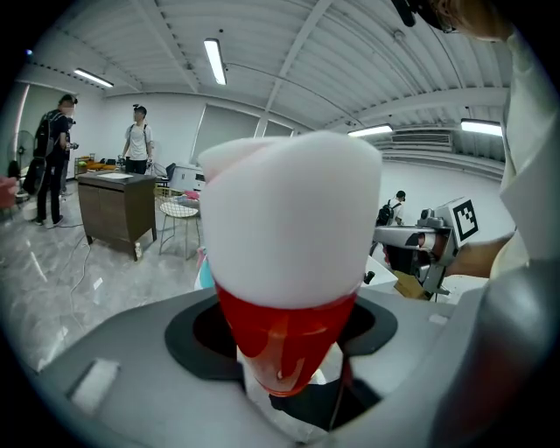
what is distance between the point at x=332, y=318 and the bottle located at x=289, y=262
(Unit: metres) 0.048 m
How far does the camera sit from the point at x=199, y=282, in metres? 0.424 m
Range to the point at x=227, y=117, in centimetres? 262.6 cm
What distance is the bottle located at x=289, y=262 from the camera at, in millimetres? 62 mm
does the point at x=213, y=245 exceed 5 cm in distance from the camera yes
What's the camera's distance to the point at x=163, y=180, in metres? 2.082 m
